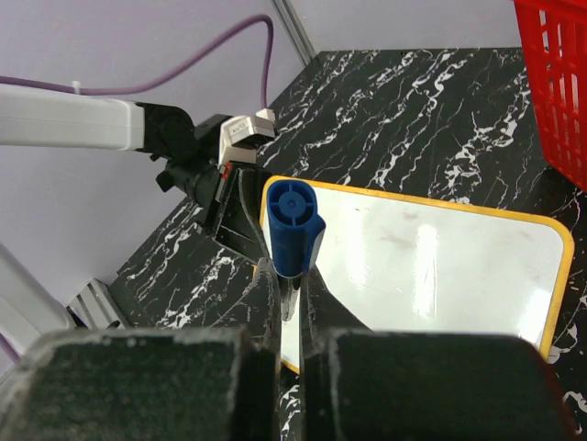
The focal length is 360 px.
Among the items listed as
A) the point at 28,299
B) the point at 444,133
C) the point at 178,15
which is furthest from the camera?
the point at 178,15

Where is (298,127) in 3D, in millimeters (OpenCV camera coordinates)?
(3, -199, 736)

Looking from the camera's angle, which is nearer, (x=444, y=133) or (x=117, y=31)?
(x=444, y=133)

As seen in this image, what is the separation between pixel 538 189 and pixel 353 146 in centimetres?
29.1

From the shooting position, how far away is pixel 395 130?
1.958 feet

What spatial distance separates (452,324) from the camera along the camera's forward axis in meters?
0.265

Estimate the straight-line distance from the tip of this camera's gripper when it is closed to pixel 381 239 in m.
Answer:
0.181

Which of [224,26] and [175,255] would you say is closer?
[175,255]

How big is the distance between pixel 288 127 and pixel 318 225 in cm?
70.2

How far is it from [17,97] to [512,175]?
21.55 inches

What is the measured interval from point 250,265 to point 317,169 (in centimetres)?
20.4

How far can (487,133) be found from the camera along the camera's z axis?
50.5cm

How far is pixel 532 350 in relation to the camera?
1.32 inches

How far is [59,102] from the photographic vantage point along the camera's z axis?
1.172ft

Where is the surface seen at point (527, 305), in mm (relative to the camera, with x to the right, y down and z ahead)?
(157, 55, 242)

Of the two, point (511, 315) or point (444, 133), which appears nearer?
point (511, 315)

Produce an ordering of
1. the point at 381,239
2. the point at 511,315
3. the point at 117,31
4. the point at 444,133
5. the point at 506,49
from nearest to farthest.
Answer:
the point at 511,315 → the point at 381,239 → the point at 444,133 → the point at 506,49 → the point at 117,31

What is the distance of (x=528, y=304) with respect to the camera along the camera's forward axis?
242mm

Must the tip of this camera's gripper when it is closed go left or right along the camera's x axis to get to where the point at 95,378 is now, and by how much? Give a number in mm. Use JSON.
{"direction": "left", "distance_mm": 16}

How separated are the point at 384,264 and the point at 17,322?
393 mm

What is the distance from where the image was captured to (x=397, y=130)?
59.6 cm

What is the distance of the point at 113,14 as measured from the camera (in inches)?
24.75

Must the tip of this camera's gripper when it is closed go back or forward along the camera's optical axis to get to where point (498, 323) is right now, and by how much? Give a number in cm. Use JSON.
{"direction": "forward", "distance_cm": 9.8}

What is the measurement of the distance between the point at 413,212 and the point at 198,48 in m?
0.642

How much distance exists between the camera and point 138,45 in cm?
66.9

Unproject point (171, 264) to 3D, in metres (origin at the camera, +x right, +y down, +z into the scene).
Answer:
(-0.232, 0.073, 0.661)

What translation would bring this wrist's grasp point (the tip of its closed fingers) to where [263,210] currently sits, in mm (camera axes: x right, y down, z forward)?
(-39, -36, 291)
